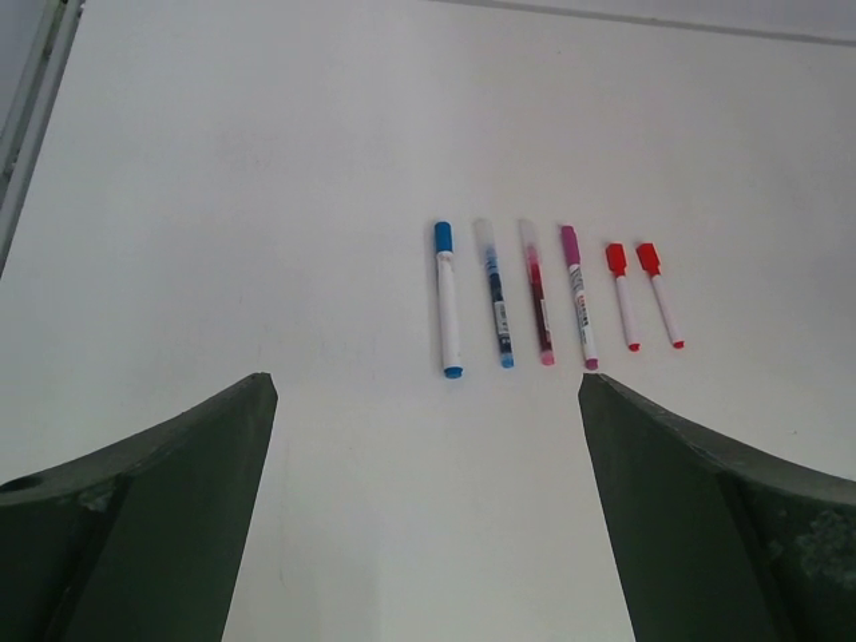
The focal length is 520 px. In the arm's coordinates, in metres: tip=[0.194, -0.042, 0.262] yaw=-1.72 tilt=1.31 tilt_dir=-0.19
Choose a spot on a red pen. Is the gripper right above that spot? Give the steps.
Red pen: at (527, 230)
Spot straight below the gripper: (375, 494)
Gap right in the image ≈ 0.134 m
Gap up in the image ≈ 0.239 m
Image right, in the arm's axes = (cos(yaw), sin(yaw)) = (cos(-1.72), sin(-1.72)) = (-0.149, -0.989)
Image up, in the arm's axes = (-sin(yaw), cos(yaw)) = (0.989, -0.149)
Move = gap right × image right + gap up × image up = 0.134 × (-0.149, -0.989) + 0.239 × (0.989, -0.149) = (0.216, -0.168) m
Goal = tip + move = (0.194, -0.042) + (0.216, -0.168) = (0.410, -0.210) m
Length of the move = √(0.216² + (-0.168)²) = 0.274 m
Lined up (within 0.02 m)? 0.274 ≥ 0.02, so no
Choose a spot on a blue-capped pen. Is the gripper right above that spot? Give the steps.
Blue-capped pen: at (483, 226)
Spot straight below the gripper: (375, 494)
Gap right in the image ≈ 0.092 m
Gap up in the image ≈ 0.238 m
Image right, in the arm's axes = (cos(yaw), sin(yaw)) = (cos(-1.72), sin(-1.72)) = (-0.149, -0.989)
Image up, in the arm's axes = (-sin(yaw), cos(yaw)) = (0.989, -0.149)
Move = gap right × image right + gap up × image up = 0.092 × (-0.149, -0.989) + 0.238 × (0.989, -0.149) = (0.222, -0.126) m
Goal = tip + move = (0.194, -0.042) + (0.222, -0.126) = (0.416, -0.168) m
Length of the move = √(0.222² + (-0.126)²) = 0.255 m
Lined up (within 0.02 m)? 0.255 ≥ 0.02, so no
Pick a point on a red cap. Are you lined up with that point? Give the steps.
Red cap: at (617, 261)
Spot straight below the gripper: (375, 494)
Gap right in the image ≈ 0.217 m
Gap up in the image ≈ 0.207 m
Image right, in the arm's axes = (cos(yaw), sin(yaw)) = (cos(-1.72), sin(-1.72)) = (-0.149, -0.989)
Image up, in the arm's axes = (-sin(yaw), cos(yaw)) = (0.989, -0.149)
Move = gap right × image right + gap up × image up = 0.217 × (-0.149, -0.989) + 0.207 × (0.989, -0.149) = (0.172, -0.245) m
Goal = tip + move = (0.194, -0.042) + (0.172, -0.245) = (0.366, -0.287) m
Length of the move = √(0.172² + (-0.245)²) = 0.299 m
Lined up (within 0.02 m)? 0.299 ≥ 0.02, so no
